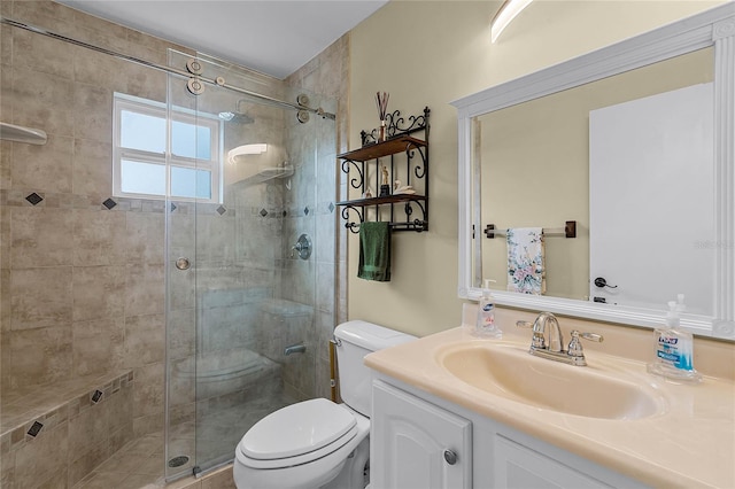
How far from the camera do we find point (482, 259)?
1230 mm

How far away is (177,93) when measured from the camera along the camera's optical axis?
59.9 inches

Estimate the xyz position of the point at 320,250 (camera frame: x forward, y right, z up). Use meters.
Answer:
(1.98, -0.28, -0.04)

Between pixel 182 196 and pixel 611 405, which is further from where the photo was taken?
pixel 182 196

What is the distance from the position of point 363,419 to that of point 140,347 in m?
1.52

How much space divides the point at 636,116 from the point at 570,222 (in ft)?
1.07

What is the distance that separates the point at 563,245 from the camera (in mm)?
1024

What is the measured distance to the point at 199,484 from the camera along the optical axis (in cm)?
150

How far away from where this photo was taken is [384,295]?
165cm

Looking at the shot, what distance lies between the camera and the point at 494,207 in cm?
120

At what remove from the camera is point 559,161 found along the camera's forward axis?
1.03 meters

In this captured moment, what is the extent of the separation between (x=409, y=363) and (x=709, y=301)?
0.74 meters

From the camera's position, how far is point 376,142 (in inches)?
60.4

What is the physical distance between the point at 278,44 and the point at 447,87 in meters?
1.27

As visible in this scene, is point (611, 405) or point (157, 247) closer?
point (611, 405)

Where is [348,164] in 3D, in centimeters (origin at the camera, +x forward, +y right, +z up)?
(184, -11, 45)

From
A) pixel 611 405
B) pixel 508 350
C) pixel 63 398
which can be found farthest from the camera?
pixel 63 398

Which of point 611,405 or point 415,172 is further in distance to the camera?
point 415,172

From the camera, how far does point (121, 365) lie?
1.96 metres

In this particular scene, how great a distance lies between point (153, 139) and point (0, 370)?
149cm

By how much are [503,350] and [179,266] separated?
4.71 ft

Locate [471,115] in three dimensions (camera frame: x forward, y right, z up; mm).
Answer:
(1243, 398, 495)

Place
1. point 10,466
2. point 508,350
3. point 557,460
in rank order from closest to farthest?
1. point 557,460
2. point 508,350
3. point 10,466
